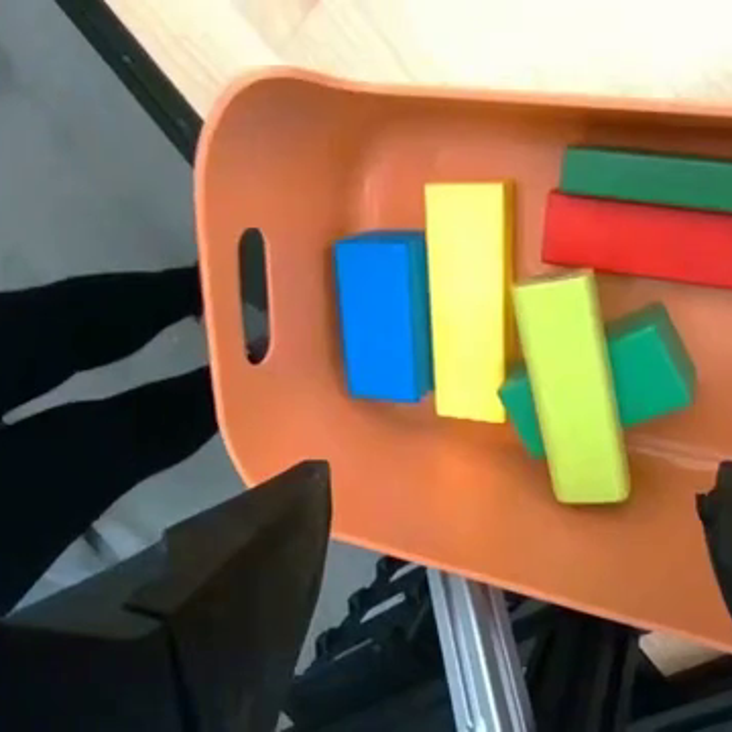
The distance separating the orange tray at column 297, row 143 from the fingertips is 6.0 in.
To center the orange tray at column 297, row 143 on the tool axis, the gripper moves 2.5 in to the left and 2.0 in up.
